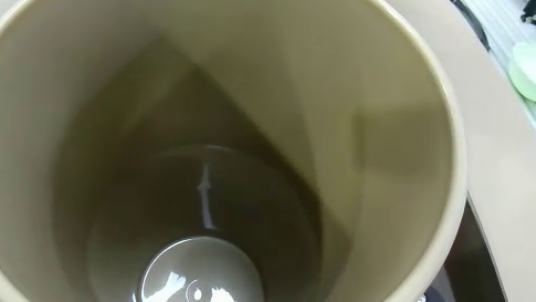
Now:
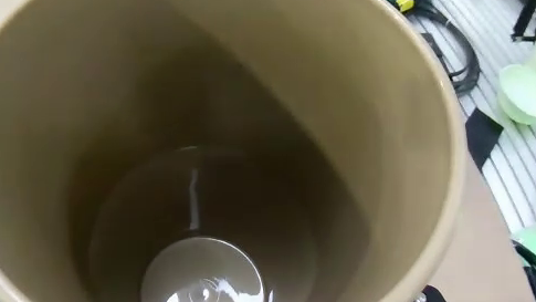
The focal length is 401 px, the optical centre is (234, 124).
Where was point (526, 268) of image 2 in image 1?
out of view
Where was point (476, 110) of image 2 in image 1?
hidden
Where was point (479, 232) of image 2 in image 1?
out of view
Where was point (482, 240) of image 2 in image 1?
out of view
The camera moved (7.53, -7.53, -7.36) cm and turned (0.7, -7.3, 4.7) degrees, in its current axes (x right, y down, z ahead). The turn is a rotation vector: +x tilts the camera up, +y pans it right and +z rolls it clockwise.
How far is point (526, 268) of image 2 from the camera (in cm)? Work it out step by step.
Match in image 1: out of view, so can't triangulate
Estimated depth ≈ 38.1 cm
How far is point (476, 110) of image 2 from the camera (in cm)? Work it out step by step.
Match in image 1: hidden, so can't triangulate
Estimated depth ≈ 55.5 cm
